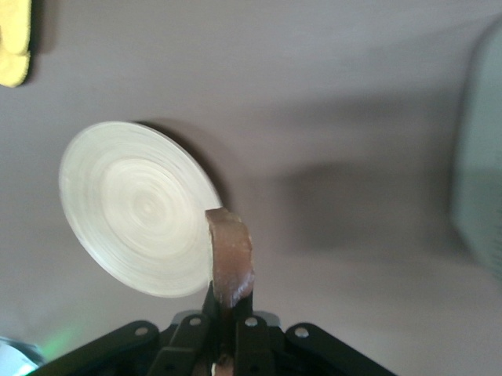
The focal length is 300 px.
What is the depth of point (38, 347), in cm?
81.8
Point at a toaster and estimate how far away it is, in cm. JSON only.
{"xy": [480, 157], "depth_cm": 33.7}
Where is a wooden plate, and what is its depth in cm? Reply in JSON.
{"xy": [137, 207], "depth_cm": 51.5}
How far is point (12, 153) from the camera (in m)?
0.574
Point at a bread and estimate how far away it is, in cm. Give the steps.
Position in the image: (229, 267)
Edges: (212, 262), (252, 258)
Size in pixels = sqrt((252 - 212)^2 + (262 - 258)^2) = 40 px
Real size ≈ 1.8 cm
Distance from the camera = focal length * real size / size in pixels = 300 * 1.8 / 40 = 13.5 cm
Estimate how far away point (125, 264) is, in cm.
55.4
